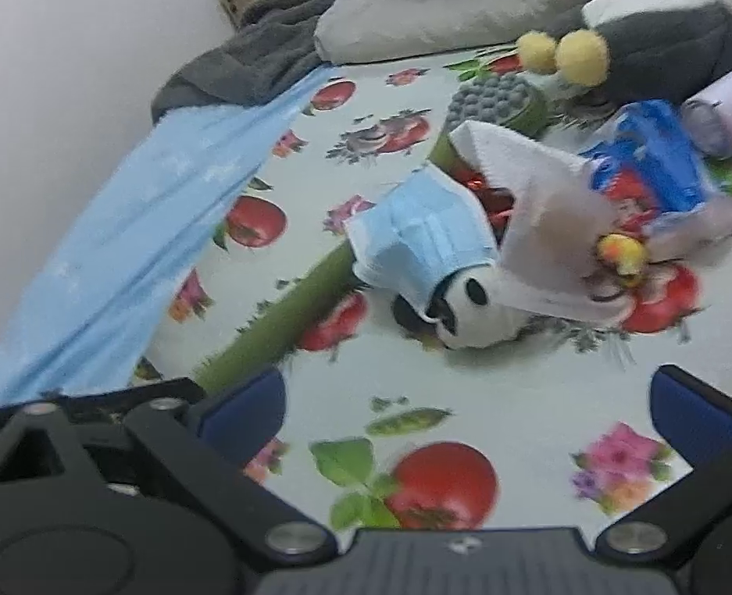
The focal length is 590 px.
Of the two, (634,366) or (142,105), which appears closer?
(634,366)

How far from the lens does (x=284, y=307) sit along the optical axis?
0.472m

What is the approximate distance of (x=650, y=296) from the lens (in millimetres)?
359

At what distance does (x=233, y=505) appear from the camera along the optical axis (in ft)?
0.239

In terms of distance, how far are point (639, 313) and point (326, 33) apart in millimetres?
694

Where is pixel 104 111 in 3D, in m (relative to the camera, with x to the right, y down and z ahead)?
(-0.786, -0.513, 1.518)

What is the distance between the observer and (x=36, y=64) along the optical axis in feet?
4.279

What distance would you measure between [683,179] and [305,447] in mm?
320

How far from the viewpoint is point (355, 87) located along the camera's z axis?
743 millimetres

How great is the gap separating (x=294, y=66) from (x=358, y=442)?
691 millimetres

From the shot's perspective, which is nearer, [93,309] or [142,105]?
[93,309]

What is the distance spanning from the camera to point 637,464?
11.28 inches

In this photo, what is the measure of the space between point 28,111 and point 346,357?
1.362m

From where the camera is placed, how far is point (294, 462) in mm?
394

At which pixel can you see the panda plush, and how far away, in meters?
(471, 308), 0.359 meters

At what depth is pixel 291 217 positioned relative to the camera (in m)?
0.601

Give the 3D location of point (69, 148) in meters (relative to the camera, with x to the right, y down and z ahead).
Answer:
(-0.849, -0.384, 1.441)
